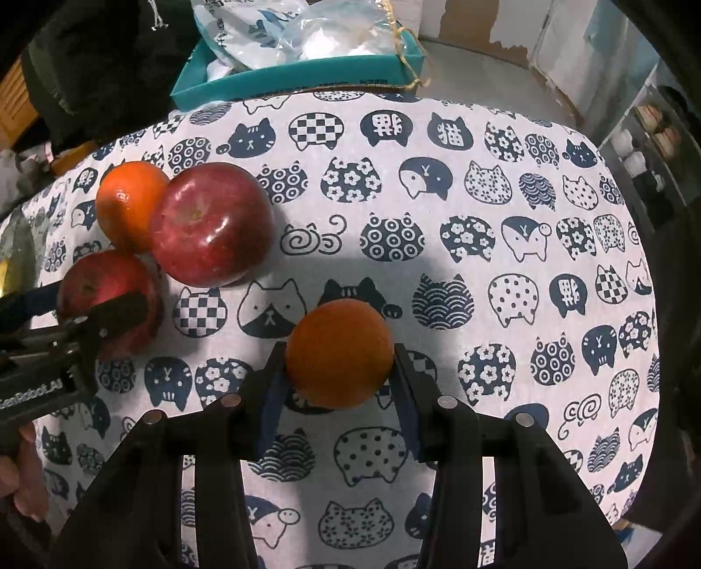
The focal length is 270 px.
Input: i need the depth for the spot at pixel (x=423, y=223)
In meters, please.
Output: Roughly 0.169 m from the viewpoint.
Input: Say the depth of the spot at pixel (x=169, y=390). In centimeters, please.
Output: It's about 14.0 cm away.
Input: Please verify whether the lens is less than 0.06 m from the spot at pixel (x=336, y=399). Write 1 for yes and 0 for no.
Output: 0
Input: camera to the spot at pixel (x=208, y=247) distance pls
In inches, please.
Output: Its depth is about 4.4 in.
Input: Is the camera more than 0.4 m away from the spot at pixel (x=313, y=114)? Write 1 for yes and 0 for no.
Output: 0
